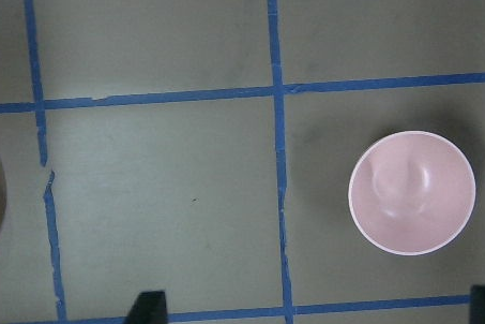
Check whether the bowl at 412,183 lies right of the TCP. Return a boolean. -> True
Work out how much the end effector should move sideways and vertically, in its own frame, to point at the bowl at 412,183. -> It's 12.6 cm to the right and 4.6 cm down in the gripper's frame.
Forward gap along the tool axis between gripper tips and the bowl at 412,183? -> That'd be 36.1 cm.
